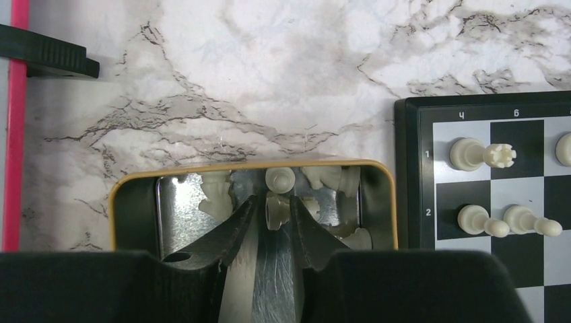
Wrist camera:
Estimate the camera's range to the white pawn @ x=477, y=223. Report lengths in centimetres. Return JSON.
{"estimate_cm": 15}
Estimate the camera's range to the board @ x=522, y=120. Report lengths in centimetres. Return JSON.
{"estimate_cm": 16}
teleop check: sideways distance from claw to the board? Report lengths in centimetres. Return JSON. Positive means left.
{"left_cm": -14}
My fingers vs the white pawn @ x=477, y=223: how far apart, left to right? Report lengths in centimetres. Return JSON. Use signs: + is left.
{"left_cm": -11}
